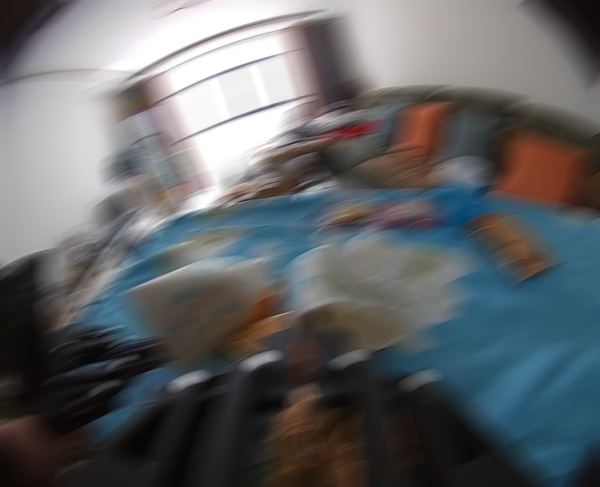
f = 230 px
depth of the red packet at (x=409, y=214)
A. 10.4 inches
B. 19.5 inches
A. 10.4 inches
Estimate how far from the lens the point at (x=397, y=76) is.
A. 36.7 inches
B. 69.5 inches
B. 69.5 inches
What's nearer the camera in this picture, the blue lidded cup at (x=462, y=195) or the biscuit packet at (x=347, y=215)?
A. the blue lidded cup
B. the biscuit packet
A. the blue lidded cup
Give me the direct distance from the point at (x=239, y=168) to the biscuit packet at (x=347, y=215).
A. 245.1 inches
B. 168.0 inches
B. 168.0 inches
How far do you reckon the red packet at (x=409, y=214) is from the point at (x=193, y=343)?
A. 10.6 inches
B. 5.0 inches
A. 10.6 inches
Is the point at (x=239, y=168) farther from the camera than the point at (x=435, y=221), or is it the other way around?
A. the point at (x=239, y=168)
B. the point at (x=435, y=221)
A. the point at (x=239, y=168)
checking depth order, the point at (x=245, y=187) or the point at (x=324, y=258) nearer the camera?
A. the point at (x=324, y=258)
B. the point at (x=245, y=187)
A. the point at (x=324, y=258)
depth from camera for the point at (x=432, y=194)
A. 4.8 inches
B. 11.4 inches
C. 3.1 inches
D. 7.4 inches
B. 11.4 inches
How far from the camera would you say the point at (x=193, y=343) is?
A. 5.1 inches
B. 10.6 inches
A. 5.1 inches
